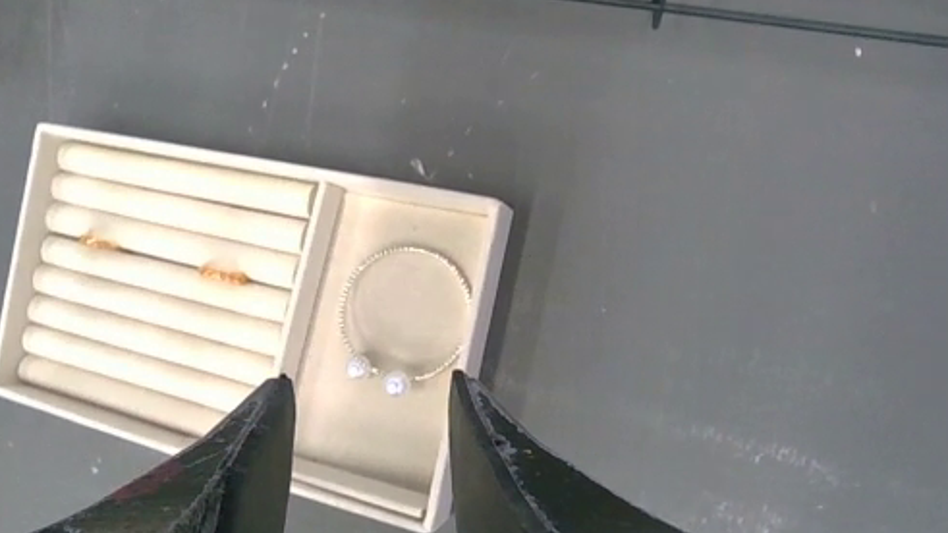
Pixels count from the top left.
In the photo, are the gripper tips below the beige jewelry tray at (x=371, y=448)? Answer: No.
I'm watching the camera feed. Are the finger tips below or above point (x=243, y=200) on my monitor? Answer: The finger tips appear below point (x=243, y=200) in the image.
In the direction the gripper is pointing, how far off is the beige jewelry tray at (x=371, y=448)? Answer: 3.1 inches ahead.
